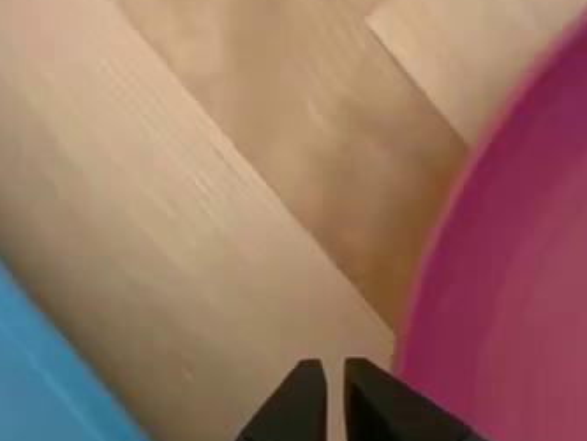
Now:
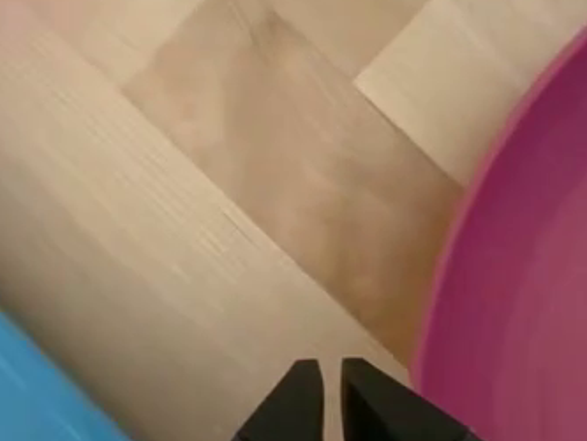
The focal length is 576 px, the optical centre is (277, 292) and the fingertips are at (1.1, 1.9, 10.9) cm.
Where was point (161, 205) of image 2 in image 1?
[151, 134]
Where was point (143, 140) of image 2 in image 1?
[138, 60]
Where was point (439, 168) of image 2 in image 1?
[445, 121]
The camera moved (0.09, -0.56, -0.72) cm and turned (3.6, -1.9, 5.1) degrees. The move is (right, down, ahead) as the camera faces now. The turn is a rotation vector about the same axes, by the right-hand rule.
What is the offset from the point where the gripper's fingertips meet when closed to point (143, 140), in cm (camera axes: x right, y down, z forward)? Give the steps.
Same point in image 1: (138, 60)
Lens distortion: small
Without the rotation = (138, 60) rotated by (-3.6, 1.9, -5.1) degrees = (143, 115)
Disparity in y = 115 − 140 = -25 px
Pixels from centre = 115 − 292 = -177 px
Depth = (focal length × move down − pixels from centre × move ahead) ÷ disparity = (576 × (-0.56) − (-177) × (-0.72)) ÷ (-25) = (-322.56 − 127.44) ÷ (-25) = -450 ÷ (-25) = 18.0 cm
Right of the camera = (x − centre x) × depth ÷ focal length = (143 − 277) × 18.0 ÷ 576 = -4.2 cm
Down from the camera = (y − centre y) × depth ÷ focal length = (140 − 292) × 18.0 ÷ 576 = -4.8 cm
Offset = (right, down, depth) − fingertips = (-4.2, -4.8, 18.0) − (1.1, 1.9, 10.9) = (-5.3, -6.7, 7.1) cm
Would the fingertips close on that exact spot? no
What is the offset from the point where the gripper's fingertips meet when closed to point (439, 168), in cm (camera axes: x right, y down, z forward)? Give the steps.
Same point in image 1: (445, 121)
Lens distortion: small
Without the rotation = (445, 121) rotated by (-3.6, 1.9, -5.1) degrees = (449, 143)
Disparity in y = 143 − 168 = -25 px
Pixels from centre = 143 − 292 = -149 px
Depth = (focal length × move down − pixels from centre × move ahead) ÷ disparity = (576 × (-0.56) − (-149) × (-0.72)) ÷ (-25) = (-322.56 − 107.28) ÷ (-25) = -429.84 ÷ (-25) = 17.2 cm
Right of the camera = (x − centre x) × depth ÷ focal length = (439 − 277) × 17.2 ÷ 576 = 4.8 cm
Down from the camera = (y − centre y) × depth ÷ focal length = (168 − 292) × 17.2 ÷ 576 = -3.7 cm
Offset = (right, down, depth) − fingertips = (4.8, -3.7, 17.2) − (1.1, 1.9, 10.9) = (3.7, -5.6, 6.3) cm
Would the fingertips close on that exact spot? no
